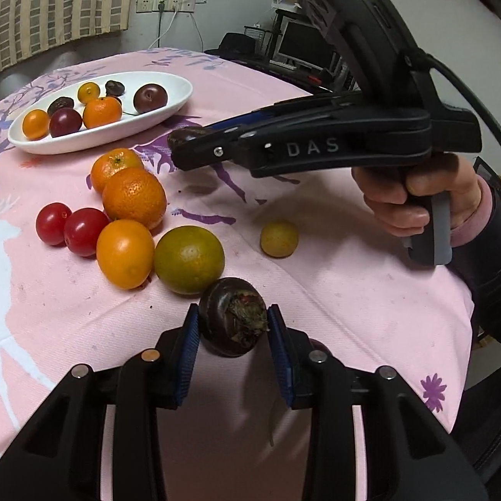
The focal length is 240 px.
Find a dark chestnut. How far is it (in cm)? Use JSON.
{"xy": [232, 321], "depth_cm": 10.3}
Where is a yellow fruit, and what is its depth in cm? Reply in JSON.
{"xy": [279, 238], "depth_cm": 14.5}
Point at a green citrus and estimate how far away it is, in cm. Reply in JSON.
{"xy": [189, 259], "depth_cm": 11.1}
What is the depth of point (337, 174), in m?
0.23
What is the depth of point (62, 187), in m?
0.16
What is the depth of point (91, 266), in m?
0.13
